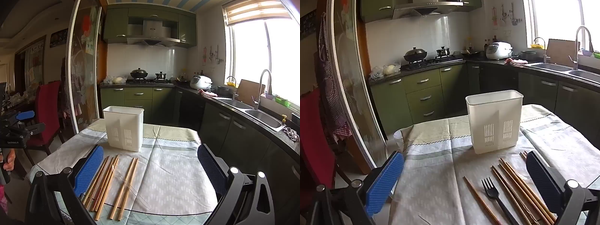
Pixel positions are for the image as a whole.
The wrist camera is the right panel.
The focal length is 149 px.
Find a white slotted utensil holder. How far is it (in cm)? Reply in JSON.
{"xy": [494, 121], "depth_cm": 36.8}
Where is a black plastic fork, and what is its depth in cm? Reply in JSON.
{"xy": [500, 204], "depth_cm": 25.6}
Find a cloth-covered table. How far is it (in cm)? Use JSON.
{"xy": [427, 185], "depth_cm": 32.3}
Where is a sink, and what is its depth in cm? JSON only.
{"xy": [574, 72], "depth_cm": 99.5}
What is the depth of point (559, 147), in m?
0.380
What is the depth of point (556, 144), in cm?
39.4
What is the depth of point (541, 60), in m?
1.457
